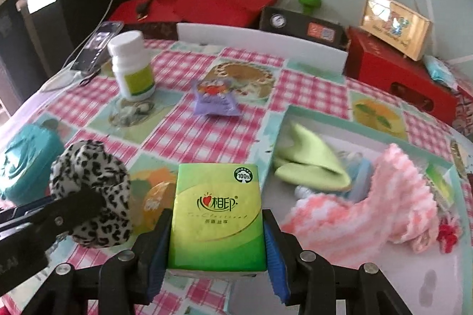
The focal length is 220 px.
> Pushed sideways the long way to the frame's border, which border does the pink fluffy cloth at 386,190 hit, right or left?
Left
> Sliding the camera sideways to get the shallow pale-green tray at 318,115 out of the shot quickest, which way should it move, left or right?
Left
